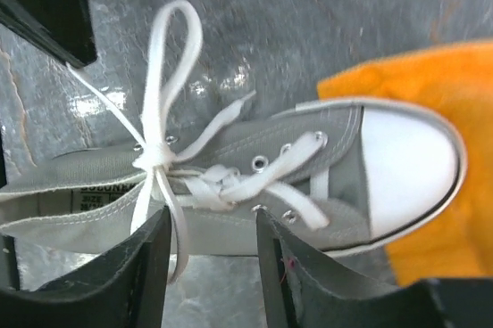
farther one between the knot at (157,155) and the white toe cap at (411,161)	The white toe cap.
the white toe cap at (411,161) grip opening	47 millimeters.
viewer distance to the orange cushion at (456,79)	195 millimeters.
